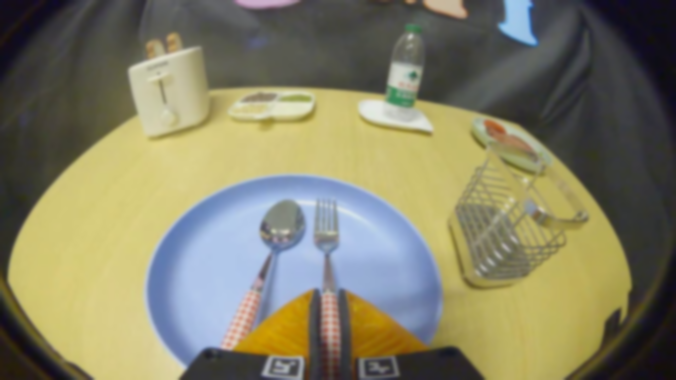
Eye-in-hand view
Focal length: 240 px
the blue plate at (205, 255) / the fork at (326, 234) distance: 10.1 centimeters
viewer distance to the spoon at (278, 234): 17.9 centimeters
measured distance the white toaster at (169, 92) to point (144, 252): 28.1 centimeters
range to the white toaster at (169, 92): 27.2 centimeters
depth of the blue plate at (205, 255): 16.0 centimeters
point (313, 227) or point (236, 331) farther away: Point (313, 227)
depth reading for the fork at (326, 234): 18.9 centimeters
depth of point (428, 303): 13.4 centimeters
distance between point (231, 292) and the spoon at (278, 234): 6.4 centimeters
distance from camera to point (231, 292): 14.2 centimeters
